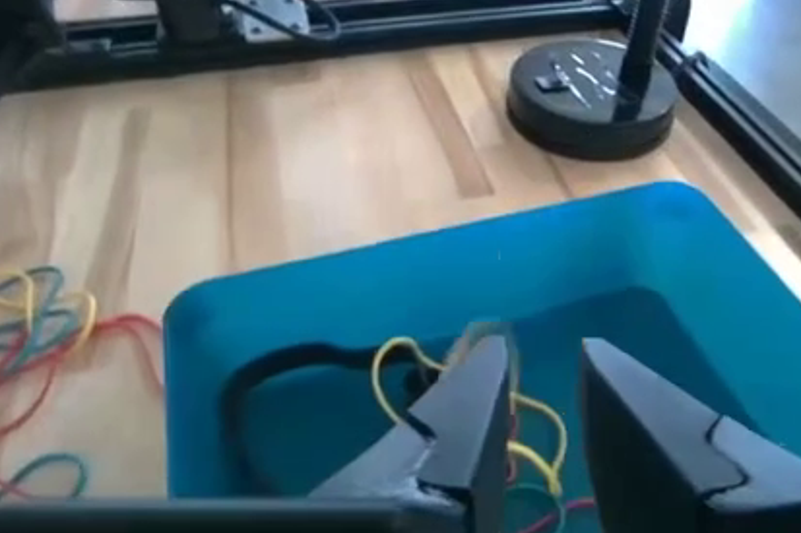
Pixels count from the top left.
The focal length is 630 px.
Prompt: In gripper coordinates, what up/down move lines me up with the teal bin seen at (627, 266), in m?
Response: 0.068 m down.

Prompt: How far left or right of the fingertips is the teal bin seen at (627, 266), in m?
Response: 0.061 m to the right.

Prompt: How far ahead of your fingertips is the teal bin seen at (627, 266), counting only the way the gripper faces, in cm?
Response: 23.3 cm.

